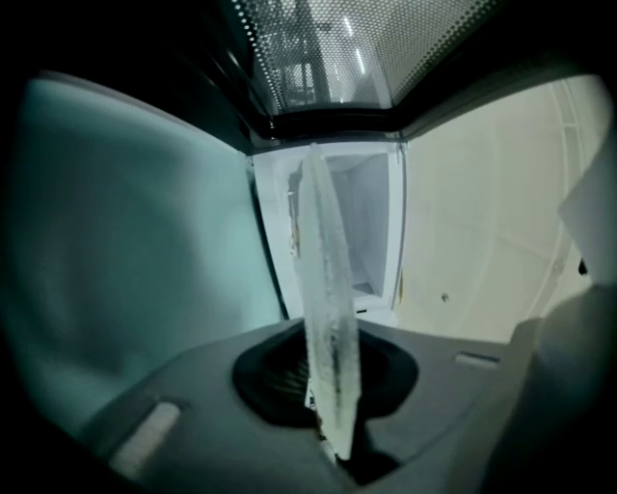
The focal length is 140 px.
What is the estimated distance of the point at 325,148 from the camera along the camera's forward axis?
19.2 centimetres

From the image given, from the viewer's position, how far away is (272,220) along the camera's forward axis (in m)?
0.230

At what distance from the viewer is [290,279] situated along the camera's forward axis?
26.2 centimetres

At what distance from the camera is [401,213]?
227 mm

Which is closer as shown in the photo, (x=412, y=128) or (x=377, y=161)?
(x=412, y=128)

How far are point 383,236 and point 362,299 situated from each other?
0.465 ft

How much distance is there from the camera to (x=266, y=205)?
222mm

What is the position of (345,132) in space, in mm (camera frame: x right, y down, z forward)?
(41, -146, 161)

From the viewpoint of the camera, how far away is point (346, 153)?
200 millimetres

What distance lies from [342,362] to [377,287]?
10.18 inches

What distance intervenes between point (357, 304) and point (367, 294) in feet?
0.103

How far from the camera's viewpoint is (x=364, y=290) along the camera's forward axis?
307 millimetres

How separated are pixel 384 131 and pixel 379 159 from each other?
0.231 ft

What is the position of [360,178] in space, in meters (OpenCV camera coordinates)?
(0.103, -0.149, 0.302)

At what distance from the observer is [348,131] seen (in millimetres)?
159

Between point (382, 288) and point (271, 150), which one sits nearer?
point (271, 150)
